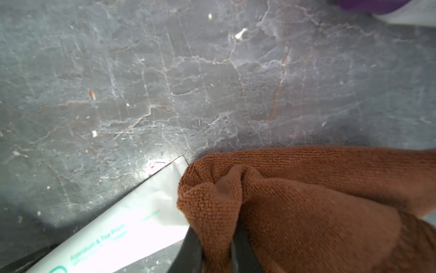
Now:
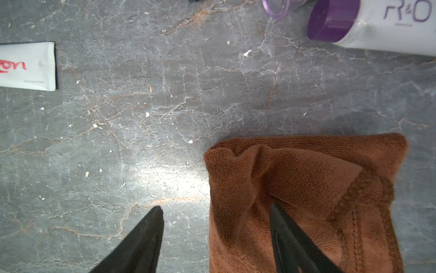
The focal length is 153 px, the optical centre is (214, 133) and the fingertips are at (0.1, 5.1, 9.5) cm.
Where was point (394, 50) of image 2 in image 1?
out of view
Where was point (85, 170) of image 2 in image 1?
[16, 214]
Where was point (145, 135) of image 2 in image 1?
[96, 163]
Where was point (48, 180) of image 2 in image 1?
out of view
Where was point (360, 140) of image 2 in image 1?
[398, 162]
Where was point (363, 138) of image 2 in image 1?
[403, 159]
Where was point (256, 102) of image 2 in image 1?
[256, 110]
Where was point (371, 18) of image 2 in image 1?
out of view
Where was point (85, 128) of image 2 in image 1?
[2, 157]
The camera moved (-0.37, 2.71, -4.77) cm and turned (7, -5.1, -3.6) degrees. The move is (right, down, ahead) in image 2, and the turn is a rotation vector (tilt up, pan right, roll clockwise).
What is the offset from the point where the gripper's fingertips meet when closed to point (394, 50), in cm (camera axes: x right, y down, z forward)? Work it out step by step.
Same point in image 1: out of view, so can't triangulate
Depth: about 11.5 cm
Right of the camera: about 13.6 cm
Down from the camera: about -5.8 cm
From the fingertips = (right, down, depth) - fingertips = (13.6, -5.8, 11.5) - (0.1, 5.1, 9.5) = (13.5, -10.9, 2.0) cm
Is that point where the fingertips would close? no
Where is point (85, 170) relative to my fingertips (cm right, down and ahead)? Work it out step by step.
Same point in image 1: (16, 214)
Lens distortion: small
Corrected for the turn = (16, 214) rotated by (-7, 5.1, 3.6) degrees = (33, 217)
Parallax in x = 33 - 85 = -52 px
Pixels from centre = 33 - 214 = -181 px
Depth = (focal length * move right - pixels from centre * move ahead) / parallax = (153 * (-0.37) - (-181) * (-4.77)) / (-52) = (-56.61 - 863.37) / (-52) = -919.98 / (-52) = 17.7 cm
Right of the camera: about -15.0 cm
Down from the camera: about 4.0 cm
From the fingertips = (right, down, depth) - fingertips = (-15.0, 4.0, 17.7) - (0.1, 5.1, 9.5) = (-15.1, -1.1, 8.2) cm
Is that point where the fingertips would close? no
